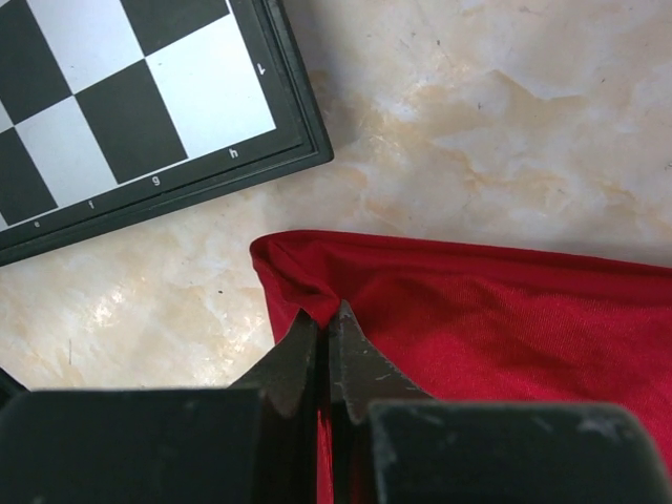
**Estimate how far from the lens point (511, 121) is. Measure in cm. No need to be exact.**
about 14 centimeters

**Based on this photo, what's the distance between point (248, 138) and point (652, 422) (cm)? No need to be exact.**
about 17 centimeters

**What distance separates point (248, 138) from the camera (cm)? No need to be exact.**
about 15 centimeters

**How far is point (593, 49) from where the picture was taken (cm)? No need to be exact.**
about 13 centimeters

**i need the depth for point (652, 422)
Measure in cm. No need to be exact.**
about 16 centimeters

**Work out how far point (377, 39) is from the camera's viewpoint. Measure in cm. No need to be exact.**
about 14 centimeters

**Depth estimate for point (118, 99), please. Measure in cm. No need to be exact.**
about 16 centimeters

